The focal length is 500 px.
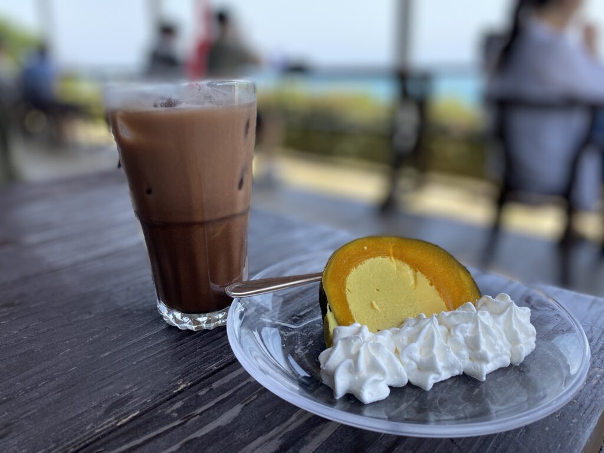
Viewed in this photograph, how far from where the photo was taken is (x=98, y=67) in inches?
283

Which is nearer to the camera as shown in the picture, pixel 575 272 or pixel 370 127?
pixel 575 272

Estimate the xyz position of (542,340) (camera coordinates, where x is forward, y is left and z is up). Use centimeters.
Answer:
(51, -24, -11)

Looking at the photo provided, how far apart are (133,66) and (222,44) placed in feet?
11.1

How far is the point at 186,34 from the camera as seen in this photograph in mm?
7250

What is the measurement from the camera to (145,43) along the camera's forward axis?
25.3ft

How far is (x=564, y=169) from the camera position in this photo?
215cm

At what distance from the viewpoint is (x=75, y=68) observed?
8.13 metres

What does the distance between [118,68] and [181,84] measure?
716 centimetres

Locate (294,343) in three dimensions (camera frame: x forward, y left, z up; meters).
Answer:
(0.53, 0.01, -0.12)

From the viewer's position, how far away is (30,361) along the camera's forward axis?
533 mm

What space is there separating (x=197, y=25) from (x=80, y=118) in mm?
1996

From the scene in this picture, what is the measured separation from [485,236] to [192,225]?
2.51m

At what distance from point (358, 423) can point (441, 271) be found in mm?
224

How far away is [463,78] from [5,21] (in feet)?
32.7

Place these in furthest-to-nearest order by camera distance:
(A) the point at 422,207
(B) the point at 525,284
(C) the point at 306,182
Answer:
(C) the point at 306,182, (A) the point at 422,207, (B) the point at 525,284

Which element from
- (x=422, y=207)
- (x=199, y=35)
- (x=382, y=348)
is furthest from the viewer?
(x=199, y=35)

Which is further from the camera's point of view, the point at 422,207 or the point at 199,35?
the point at 199,35

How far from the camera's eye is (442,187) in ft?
13.4

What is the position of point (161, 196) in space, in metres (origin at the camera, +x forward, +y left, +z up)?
(0.56, 0.16, 0.03)

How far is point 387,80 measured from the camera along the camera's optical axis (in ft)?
13.1

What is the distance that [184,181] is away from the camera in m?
0.55

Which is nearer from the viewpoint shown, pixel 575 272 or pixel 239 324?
pixel 239 324
